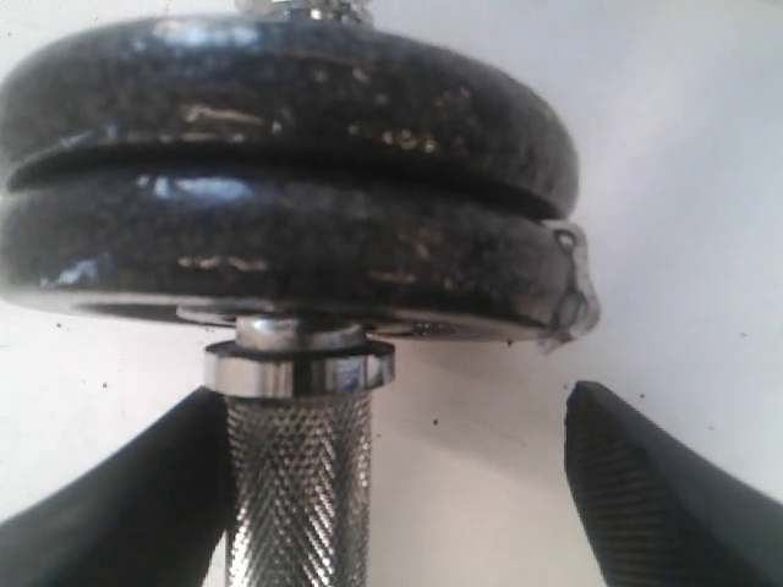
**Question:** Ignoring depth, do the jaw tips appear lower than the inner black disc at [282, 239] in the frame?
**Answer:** yes

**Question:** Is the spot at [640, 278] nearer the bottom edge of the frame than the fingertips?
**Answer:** no

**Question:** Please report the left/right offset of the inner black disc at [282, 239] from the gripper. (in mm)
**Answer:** left by 12 mm

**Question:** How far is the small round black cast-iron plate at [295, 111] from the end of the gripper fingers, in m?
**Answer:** 0.078 m

